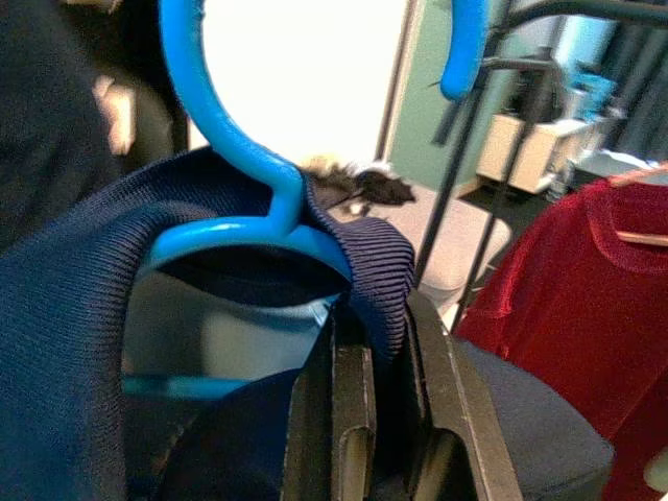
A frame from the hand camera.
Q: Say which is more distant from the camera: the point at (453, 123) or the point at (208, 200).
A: The point at (453, 123)
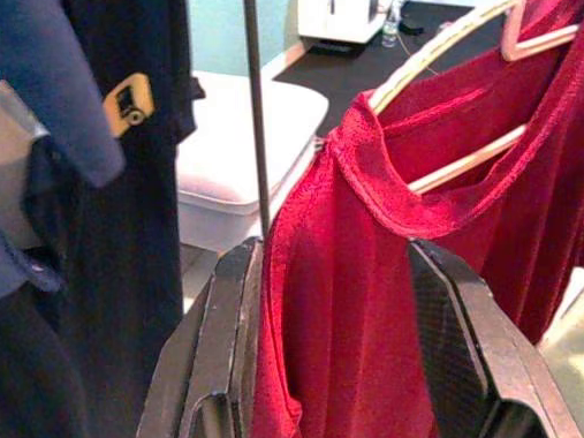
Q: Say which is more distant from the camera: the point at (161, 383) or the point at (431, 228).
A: The point at (431, 228)
